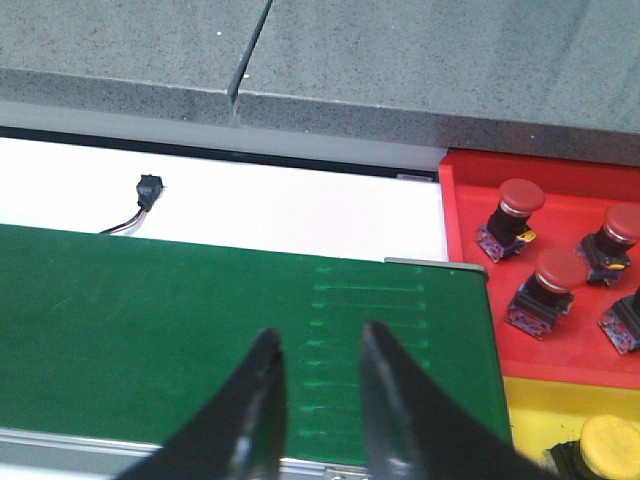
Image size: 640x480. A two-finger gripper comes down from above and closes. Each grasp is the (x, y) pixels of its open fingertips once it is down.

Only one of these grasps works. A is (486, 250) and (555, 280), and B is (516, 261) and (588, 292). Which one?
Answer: B

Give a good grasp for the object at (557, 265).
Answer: [[513, 267], [584, 309]]

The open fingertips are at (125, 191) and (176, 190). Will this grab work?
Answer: Yes

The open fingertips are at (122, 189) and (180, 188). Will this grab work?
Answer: Yes

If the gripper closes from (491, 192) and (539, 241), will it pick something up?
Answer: Yes

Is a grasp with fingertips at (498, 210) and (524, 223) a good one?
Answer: No

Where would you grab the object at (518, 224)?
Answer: [[479, 203], [544, 230]]

